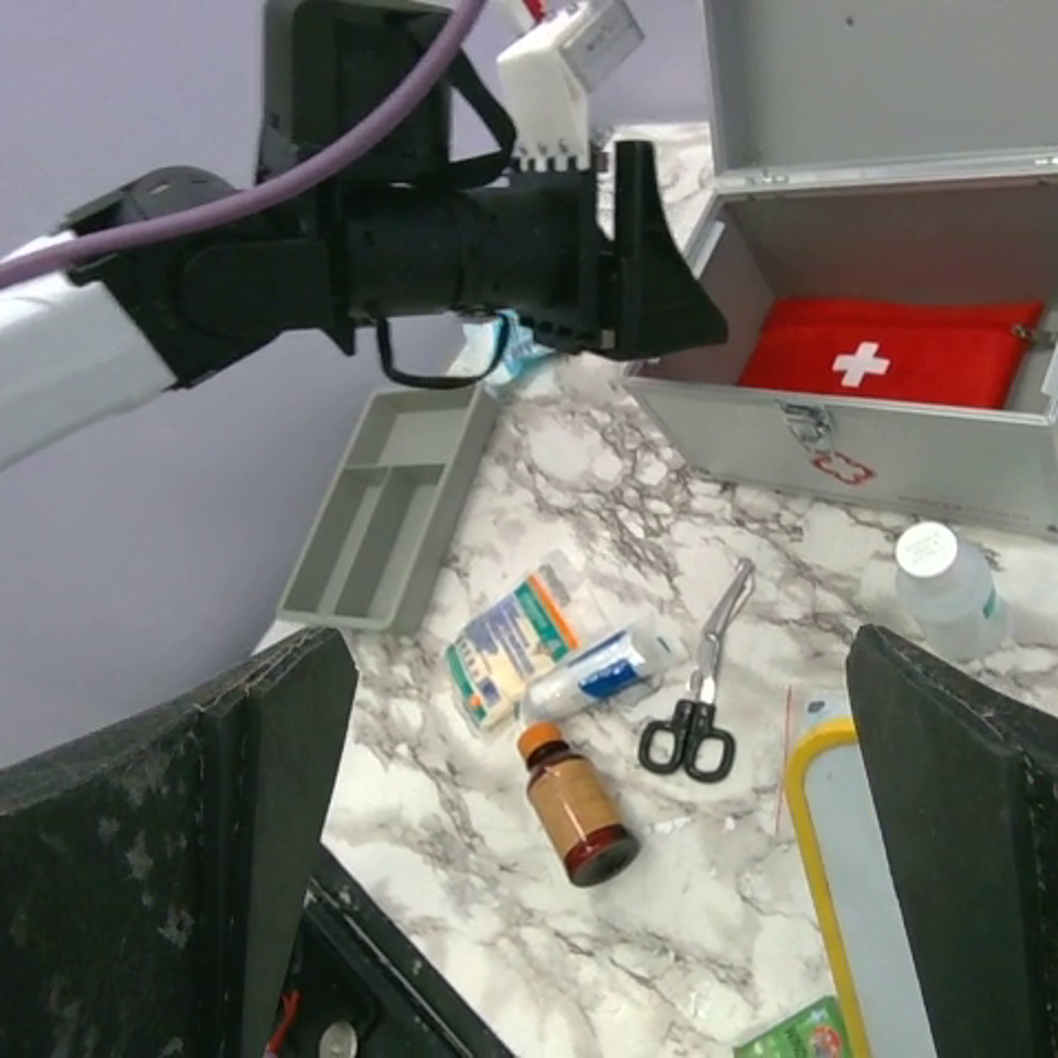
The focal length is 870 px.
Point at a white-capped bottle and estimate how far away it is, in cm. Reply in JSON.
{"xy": [946, 589], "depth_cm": 40.9}
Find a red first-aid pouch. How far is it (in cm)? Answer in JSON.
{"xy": [834, 347], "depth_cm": 58.2}
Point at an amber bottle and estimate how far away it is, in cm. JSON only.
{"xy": [569, 799], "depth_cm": 50.3}
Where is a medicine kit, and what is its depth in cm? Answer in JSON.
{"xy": [926, 159], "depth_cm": 49.6}
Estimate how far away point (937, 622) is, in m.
0.429
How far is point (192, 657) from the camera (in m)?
0.787
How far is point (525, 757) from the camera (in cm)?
54.0
